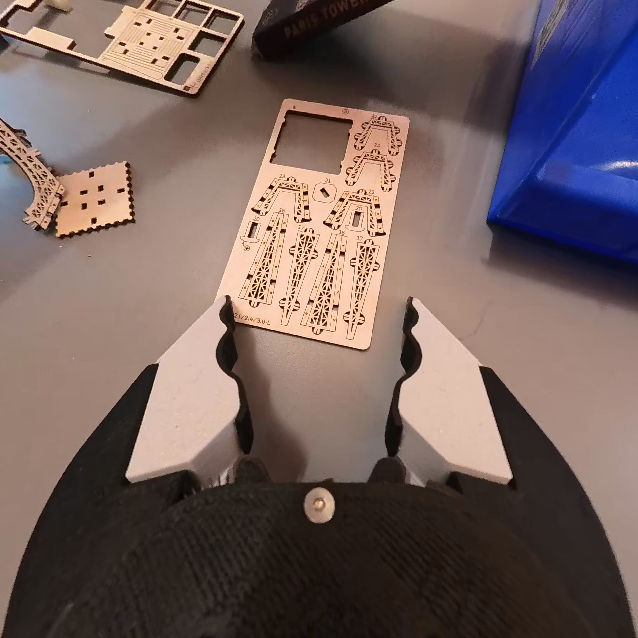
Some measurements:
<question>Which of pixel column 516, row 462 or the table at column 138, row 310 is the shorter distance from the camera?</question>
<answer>Should be pixel column 516, row 462.</answer>
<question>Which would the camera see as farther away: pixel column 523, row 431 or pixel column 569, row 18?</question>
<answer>pixel column 569, row 18</answer>
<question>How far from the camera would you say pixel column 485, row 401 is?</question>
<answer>That's 2.9 inches.</answer>
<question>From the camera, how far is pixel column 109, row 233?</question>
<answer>About 6.6 inches.</answer>
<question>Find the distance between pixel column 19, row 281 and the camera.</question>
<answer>6.3 inches, roughly.</answer>
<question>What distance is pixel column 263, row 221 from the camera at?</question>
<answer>Roughly 6.5 inches from the viewpoint.</answer>
